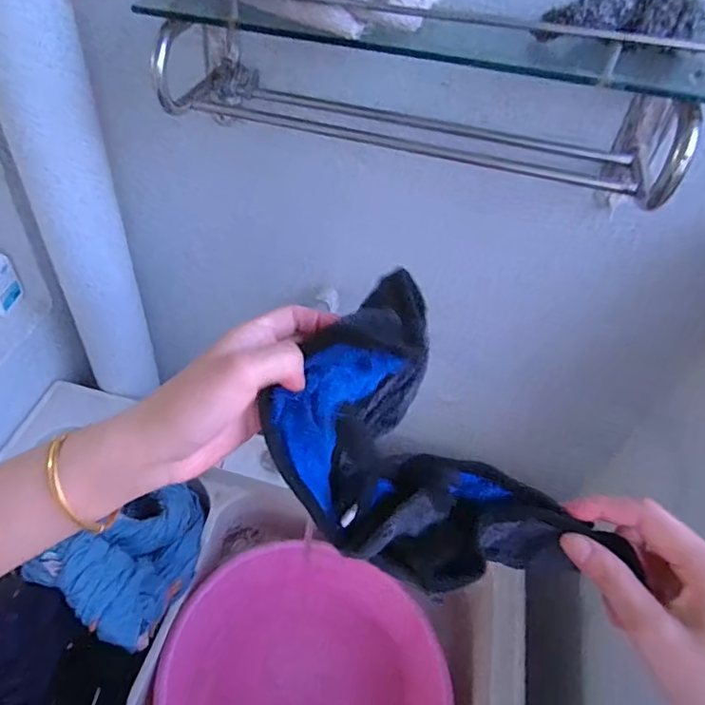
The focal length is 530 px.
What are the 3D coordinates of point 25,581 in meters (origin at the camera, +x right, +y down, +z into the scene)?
(-0.437, 0.305, 0.665)

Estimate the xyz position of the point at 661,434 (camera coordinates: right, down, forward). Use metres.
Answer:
(0.403, 0.109, 0.758)

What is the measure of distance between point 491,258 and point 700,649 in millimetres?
507

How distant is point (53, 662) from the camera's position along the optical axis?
0.64 metres

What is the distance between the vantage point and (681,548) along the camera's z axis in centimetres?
27.9

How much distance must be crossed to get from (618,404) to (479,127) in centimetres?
44.8

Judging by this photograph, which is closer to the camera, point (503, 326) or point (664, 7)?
point (664, 7)

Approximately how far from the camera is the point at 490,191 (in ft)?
2.10

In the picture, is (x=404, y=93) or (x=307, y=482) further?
(x=404, y=93)

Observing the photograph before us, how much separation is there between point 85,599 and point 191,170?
1.936 feet

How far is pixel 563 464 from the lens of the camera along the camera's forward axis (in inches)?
34.83

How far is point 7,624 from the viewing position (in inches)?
25.03

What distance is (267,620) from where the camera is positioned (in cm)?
87.0

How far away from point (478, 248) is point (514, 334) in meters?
0.15

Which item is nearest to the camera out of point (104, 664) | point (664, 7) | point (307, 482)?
point (307, 482)

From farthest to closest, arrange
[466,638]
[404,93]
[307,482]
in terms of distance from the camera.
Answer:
[466,638] > [404,93] > [307,482]

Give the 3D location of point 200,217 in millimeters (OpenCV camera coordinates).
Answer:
(-223, -197, 757)

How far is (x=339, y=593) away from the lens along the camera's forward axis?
0.90 meters

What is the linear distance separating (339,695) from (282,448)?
28.52 inches

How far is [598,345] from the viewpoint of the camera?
76.4 cm

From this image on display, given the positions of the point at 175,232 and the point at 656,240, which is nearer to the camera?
the point at 656,240

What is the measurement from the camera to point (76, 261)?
707mm

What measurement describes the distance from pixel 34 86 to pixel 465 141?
46.1 cm
